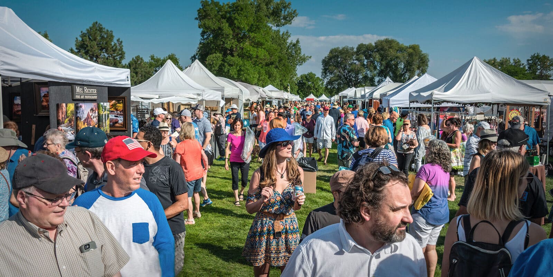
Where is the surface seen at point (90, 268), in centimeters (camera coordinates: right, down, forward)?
(-103, 72, 204)

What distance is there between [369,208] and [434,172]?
3041mm

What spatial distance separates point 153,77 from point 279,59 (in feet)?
119

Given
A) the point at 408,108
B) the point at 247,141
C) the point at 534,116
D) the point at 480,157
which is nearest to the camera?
the point at 480,157

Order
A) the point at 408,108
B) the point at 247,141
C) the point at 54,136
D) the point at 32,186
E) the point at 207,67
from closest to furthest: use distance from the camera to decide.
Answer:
the point at 32,186 → the point at 54,136 → the point at 247,141 → the point at 408,108 → the point at 207,67

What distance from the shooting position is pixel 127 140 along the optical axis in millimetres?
2594

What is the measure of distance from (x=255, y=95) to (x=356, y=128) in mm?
12758

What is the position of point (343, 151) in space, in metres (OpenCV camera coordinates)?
(1.70, 0.33, 9.28)

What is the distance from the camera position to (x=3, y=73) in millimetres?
4668

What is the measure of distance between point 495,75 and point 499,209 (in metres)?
10.9

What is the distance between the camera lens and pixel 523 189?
3352 mm

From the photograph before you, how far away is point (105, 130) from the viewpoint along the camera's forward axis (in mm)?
6902

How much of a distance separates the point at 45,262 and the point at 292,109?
2506 centimetres

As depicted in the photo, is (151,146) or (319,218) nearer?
(319,218)

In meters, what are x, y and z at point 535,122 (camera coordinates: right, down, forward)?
(11.82, -0.73, 16.77)

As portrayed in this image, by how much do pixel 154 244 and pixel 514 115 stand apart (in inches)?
555

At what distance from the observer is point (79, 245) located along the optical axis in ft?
6.60

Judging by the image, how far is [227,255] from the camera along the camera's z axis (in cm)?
558

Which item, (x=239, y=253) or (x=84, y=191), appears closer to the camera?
(x=84, y=191)

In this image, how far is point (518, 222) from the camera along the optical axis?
2.49 meters

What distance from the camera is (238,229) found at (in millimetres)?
6668

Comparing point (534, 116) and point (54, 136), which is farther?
point (534, 116)

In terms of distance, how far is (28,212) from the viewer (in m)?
1.87
